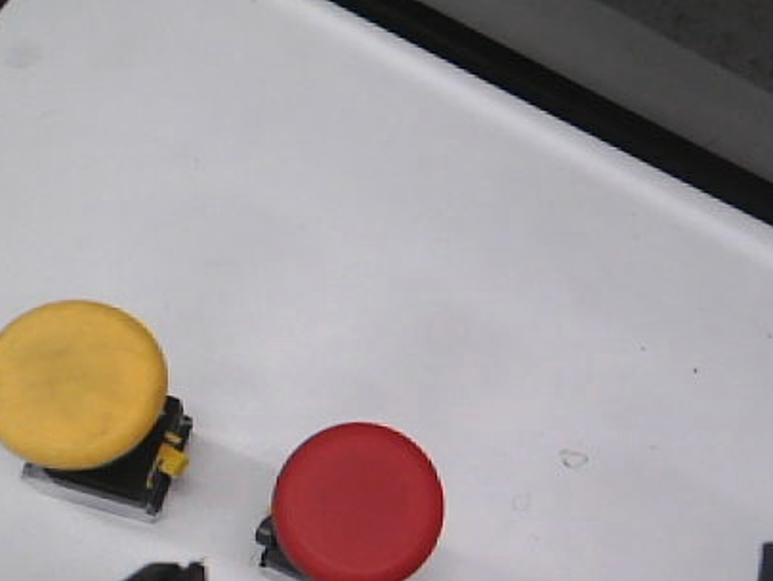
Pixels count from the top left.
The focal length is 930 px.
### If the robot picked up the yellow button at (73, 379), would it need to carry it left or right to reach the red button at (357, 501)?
right

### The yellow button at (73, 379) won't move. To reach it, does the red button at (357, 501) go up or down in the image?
up

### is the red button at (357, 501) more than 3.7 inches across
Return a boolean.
false

